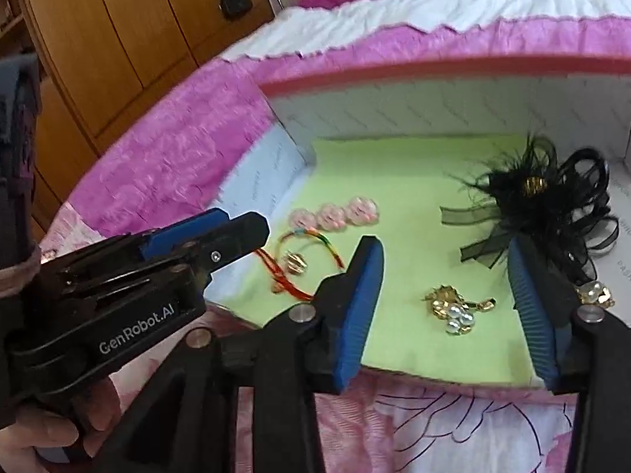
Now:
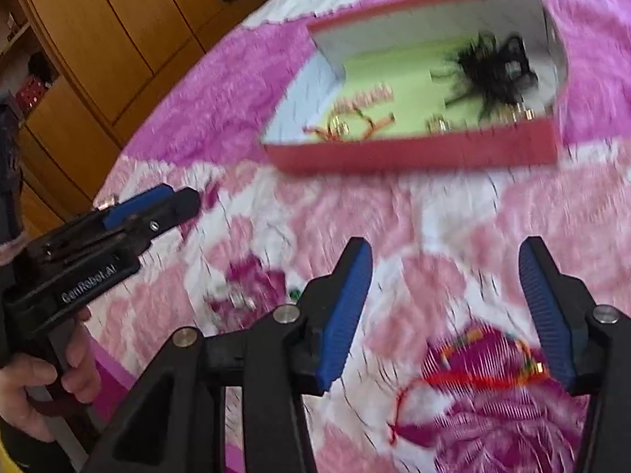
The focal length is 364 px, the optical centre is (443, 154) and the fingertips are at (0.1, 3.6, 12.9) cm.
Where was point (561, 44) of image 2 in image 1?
out of view
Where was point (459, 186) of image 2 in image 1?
[478, 431]
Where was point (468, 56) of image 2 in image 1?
[508, 179]
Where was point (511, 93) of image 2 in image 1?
[580, 259]
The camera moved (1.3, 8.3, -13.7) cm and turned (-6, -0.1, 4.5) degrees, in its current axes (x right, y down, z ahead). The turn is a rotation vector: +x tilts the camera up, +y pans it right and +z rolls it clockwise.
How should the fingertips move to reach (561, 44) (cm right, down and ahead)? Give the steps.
Same point in image 1: out of view, so can't triangulate
Depth by eye ~ 28.8 cm
Right of the camera ~ 10.0 cm
Down from the camera ~ -9.4 cm
Offset = (right, down, depth) - fingertips = (10.0, -9.4, 28.8) - (0.1, 3.6, 12.9) = (9.9, -13.0, 15.9) cm
Is that point where the fingertips would close? no
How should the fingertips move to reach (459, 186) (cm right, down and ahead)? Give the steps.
Same point in image 1: (478, 431)
Lens distortion: too large to triangulate
Depth by eye ~ 27.5 cm
Right of the camera = (x - centre x) * depth / focal length = (459 - 443) * 27.5 / 364 = 1.2 cm
Down from the camera = (y - centre y) * depth / focal length = (186 - 154) * 27.5 / 364 = 2.4 cm
Offset = (right, down, depth) - fingertips = (1.2, 2.4, 27.5) - (0.1, 3.6, 12.9) = (1.1, -1.2, 14.6) cm
Is that point where the fingertips would close? no
